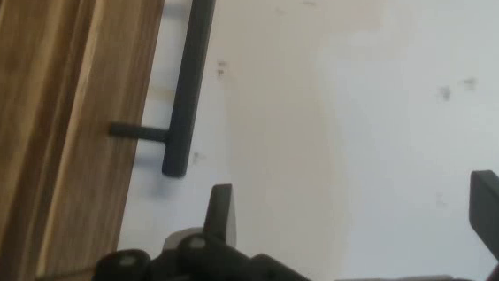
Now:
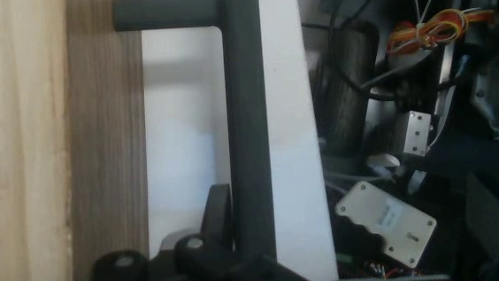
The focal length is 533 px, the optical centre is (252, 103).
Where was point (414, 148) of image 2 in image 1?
out of view
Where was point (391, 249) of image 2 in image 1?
out of view
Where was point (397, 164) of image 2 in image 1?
out of view
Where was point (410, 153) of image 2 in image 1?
out of view
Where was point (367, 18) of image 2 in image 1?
out of view
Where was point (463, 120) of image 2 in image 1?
out of view
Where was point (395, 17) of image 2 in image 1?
out of view
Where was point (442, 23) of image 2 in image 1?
out of view
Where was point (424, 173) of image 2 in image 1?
out of view
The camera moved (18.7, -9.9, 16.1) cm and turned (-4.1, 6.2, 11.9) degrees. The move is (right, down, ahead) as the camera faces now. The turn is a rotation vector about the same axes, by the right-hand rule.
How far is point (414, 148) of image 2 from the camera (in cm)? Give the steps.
In image 1: out of view, so can't triangulate
Depth by eye ≈ 51.0 cm
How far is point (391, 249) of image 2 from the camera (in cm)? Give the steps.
In image 1: out of view, so can't triangulate
Depth by eye ≈ 57.9 cm
